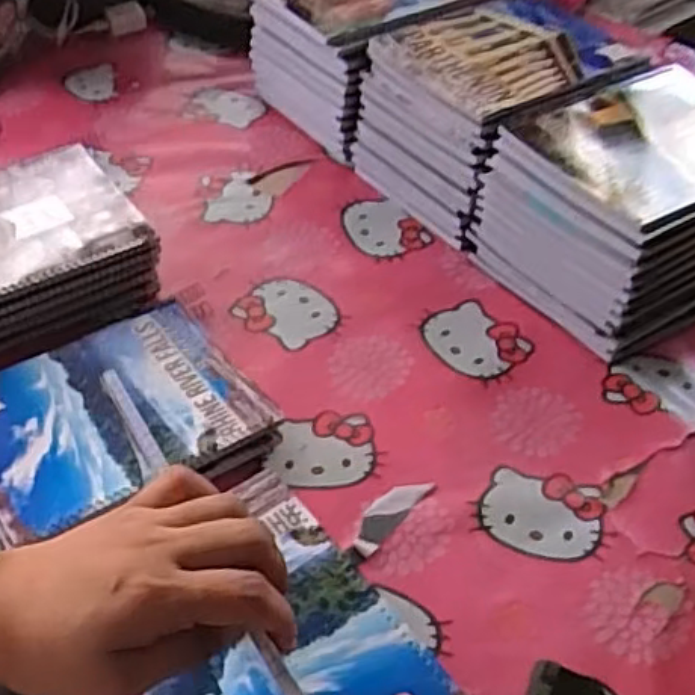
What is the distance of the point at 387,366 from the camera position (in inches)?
27.12

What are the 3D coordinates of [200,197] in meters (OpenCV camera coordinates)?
(-0.137, -0.137, 0.822)

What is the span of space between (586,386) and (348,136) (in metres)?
0.344

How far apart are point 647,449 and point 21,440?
0.441 meters

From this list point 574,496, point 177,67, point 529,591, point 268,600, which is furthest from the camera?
point 177,67

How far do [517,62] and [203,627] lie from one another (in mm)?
614

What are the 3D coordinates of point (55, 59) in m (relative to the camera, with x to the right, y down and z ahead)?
(-0.323, -0.315, 0.978)

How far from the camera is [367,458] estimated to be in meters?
0.624

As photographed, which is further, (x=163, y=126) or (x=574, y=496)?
(x=163, y=126)

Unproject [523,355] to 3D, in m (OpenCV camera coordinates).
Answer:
(0.135, 0.009, 0.708)

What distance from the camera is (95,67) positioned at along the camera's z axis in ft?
3.193

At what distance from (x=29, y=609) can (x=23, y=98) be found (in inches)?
28.34

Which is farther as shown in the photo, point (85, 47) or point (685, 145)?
point (85, 47)

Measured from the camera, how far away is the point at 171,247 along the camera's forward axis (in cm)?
76.7

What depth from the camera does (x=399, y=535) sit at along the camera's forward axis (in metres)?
0.579

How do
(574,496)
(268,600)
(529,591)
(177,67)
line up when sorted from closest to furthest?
1. (268,600)
2. (529,591)
3. (574,496)
4. (177,67)

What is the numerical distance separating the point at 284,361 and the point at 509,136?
0.806 ft

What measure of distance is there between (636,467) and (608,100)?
0.305 meters

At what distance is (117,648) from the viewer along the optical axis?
1.019 feet

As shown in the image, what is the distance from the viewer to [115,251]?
0.670m

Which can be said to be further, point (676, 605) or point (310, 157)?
point (310, 157)

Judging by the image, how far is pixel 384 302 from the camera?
739 mm

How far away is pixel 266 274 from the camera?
759mm
